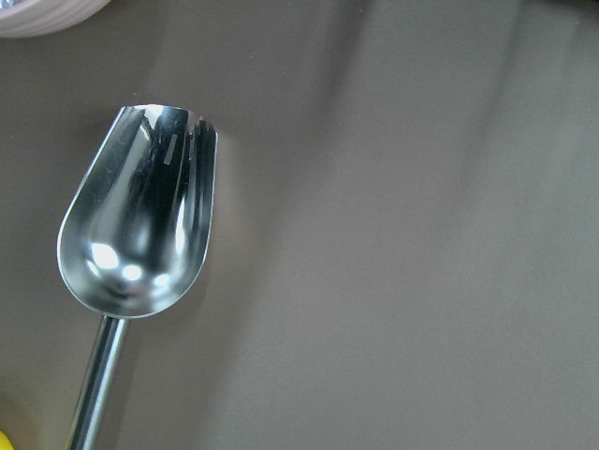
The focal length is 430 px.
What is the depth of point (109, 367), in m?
0.277
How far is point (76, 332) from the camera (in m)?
0.327
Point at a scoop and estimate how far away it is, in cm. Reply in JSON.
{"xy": [134, 233], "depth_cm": 29.3}
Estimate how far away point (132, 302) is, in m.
0.286
